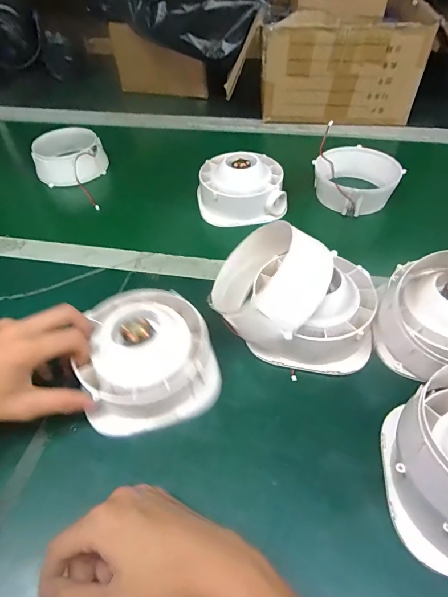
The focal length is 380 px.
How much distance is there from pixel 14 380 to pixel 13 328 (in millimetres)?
44

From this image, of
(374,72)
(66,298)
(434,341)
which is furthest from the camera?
(374,72)

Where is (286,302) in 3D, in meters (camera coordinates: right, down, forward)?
(0.057, 0.004, 0.343)

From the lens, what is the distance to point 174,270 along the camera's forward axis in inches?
19.40

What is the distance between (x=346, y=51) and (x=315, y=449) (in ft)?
2.185

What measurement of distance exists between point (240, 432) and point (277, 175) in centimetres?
39.3

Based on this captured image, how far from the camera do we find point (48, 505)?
0.321m

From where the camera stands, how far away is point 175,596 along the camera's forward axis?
0.225m

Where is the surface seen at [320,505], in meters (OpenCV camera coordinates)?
(0.079, 0.169, 0.307)

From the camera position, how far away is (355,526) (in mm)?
295

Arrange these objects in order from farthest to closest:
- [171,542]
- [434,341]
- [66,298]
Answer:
[66,298]
[434,341]
[171,542]

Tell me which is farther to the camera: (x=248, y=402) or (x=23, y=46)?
(x=23, y=46)

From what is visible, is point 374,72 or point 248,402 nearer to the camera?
point 248,402

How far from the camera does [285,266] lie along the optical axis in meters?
0.337

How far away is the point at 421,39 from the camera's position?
0.642 m

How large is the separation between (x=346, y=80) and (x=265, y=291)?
563 millimetres

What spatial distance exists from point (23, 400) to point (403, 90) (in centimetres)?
79.1

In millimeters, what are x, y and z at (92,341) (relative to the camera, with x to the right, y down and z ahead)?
(-129, 42, 369)

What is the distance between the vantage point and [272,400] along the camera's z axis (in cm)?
37.2

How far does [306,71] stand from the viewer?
0.689 m

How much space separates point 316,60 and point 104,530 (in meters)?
0.761

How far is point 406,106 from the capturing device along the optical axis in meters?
0.724

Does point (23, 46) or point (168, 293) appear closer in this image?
point (168, 293)
